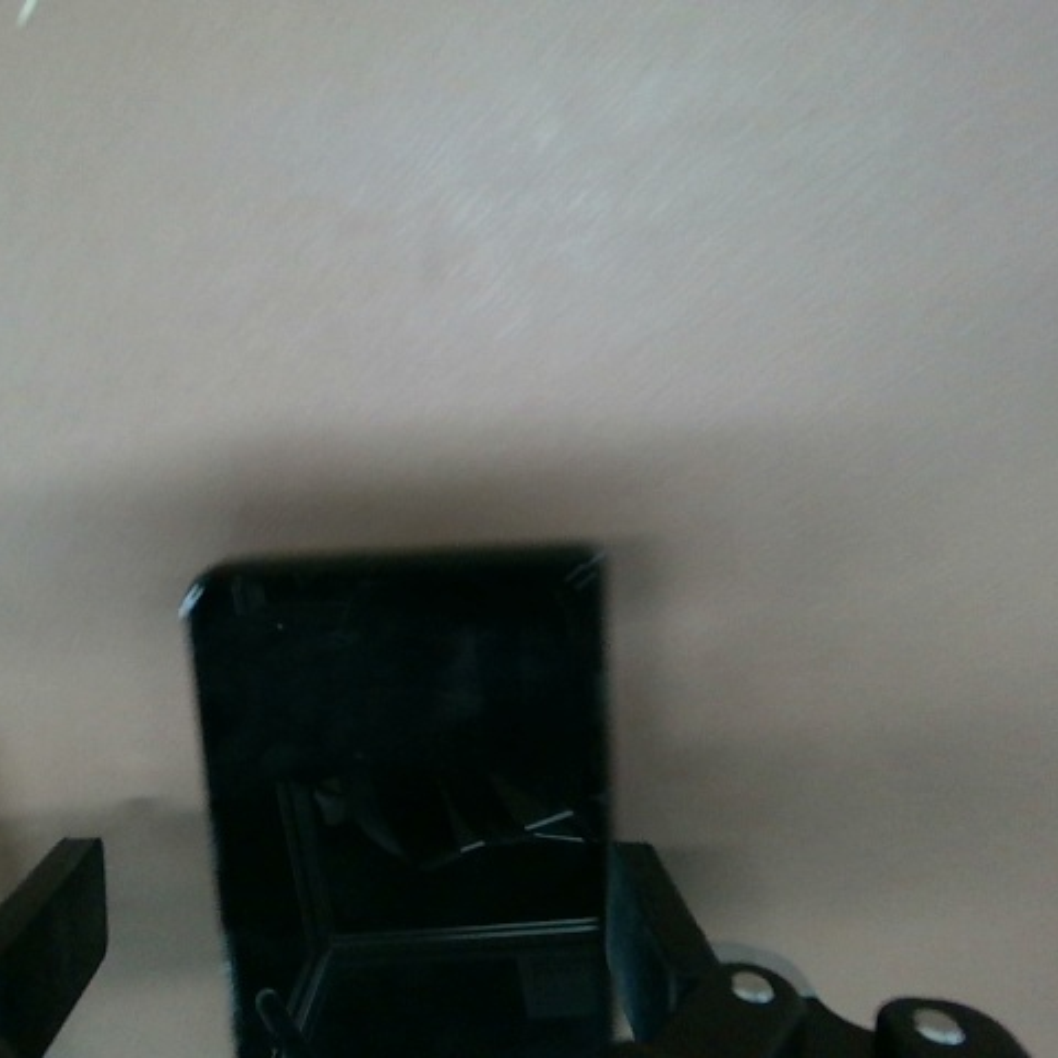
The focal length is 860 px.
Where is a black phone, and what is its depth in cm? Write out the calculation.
Position in the image: (406, 750)
Endpoints: (211, 818), (609, 799)
Size in the image = √((609 - 211)² + (818 - 799)²) = 398 px
Physical size ≈ 6.9 cm
Depth = focal length × physical size / size in the image = 860 × 6.9 / 398 = 14.9 cm
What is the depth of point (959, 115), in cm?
13.1
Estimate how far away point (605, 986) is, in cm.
14.9
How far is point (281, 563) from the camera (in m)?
0.15
